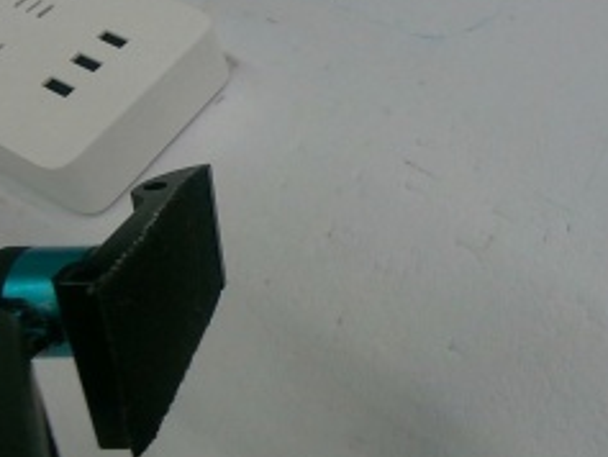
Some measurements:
Estimate the real-world distance between the surface at (378, 386) and the surface at (552, 281).
Answer: 7.0 cm
camera to the surface at (596, 422) longer than camera to the surface at (350, 163)?
Answer: no
If I'm looking through this camera, how far away is the surface at (3, 155)?
Answer: 21.0 cm
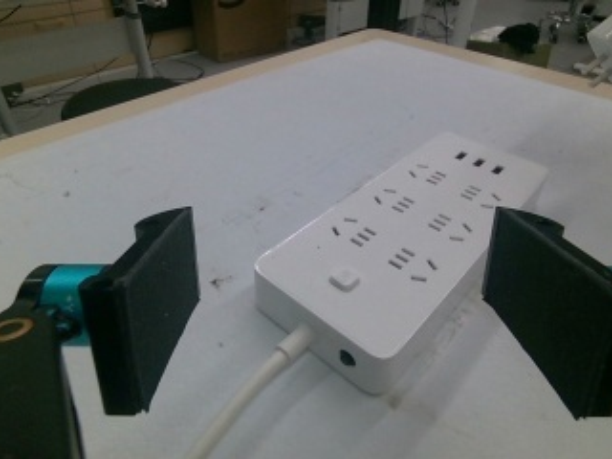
Estimate the real-world distance between the surface at (109, 341) and the surface at (75, 180).
Answer: 30.2 cm
camera to the surface at (60, 102) longer than camera to the surface at (603, 387)?
Answer: yes
If I'm looking through this camera, how far away is the surface at (75, 180)?
Answer: 32.5 cm
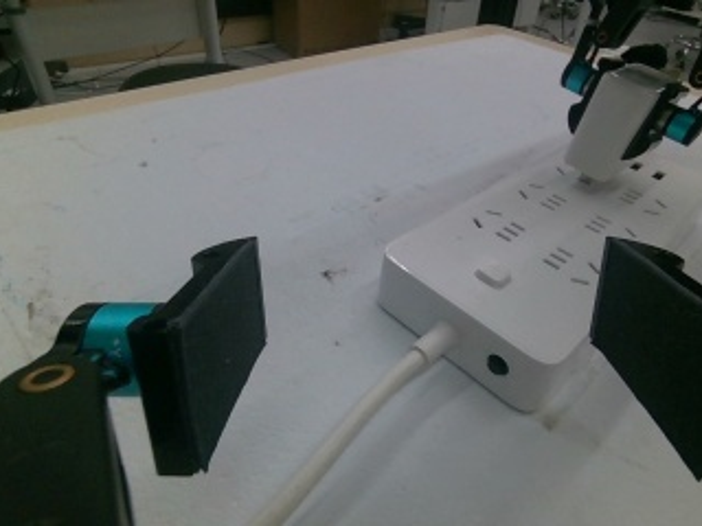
Estimate the real-world distance between the surface at (286, 364) and the surface at (38, 386).
Answer: 13.3 cm
camera to the surface at (38, 386) longer than camera to the surface at (417, 277)?
Answer: no
If I'm looking through this camera, how far away is the surface at (525, 340)?
Answer: 16.8 cm
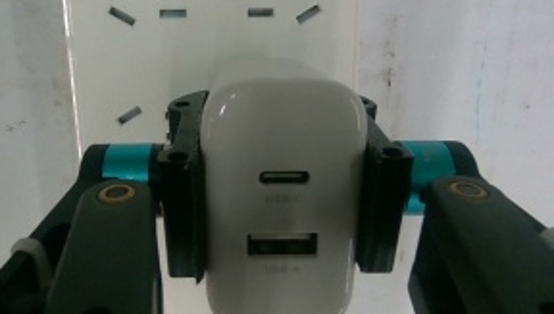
Estimate the real-world distance between the surface at (172, 0) and the surface at (301, 122).
Answer: 6.0 cm
camera to the surface at (322, 153) longer than camera to the surface at (514, 6)?
Answer: no
If I'm looking through this camera, how far away is the surface at (172, 0)?
Answer: 11.5 cm
